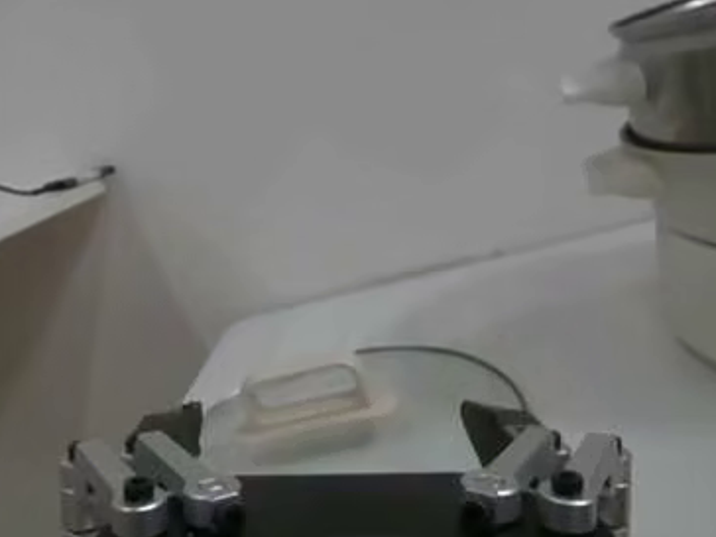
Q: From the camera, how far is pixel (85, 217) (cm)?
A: 75.8 centimetres
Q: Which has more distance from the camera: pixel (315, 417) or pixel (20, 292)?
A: pixel (20, 292)
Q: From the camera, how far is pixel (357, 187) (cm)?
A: 72.7 centimetres
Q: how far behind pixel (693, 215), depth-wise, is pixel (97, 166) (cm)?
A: 35.3 centimetres
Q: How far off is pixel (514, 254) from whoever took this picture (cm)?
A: 72.9 centimetres
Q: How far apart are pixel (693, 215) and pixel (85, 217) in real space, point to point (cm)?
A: 64.2 centimetres
